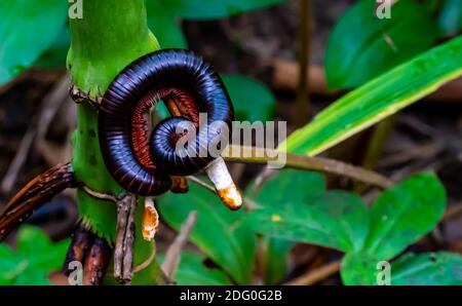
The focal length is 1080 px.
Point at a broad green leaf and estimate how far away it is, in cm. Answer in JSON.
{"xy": [316, 221], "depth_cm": 51.0}
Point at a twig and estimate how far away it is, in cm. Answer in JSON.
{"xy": [306, 163], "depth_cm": 45.7}
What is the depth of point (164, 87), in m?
0.378
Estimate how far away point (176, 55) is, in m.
0.374
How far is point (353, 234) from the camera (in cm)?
51.0
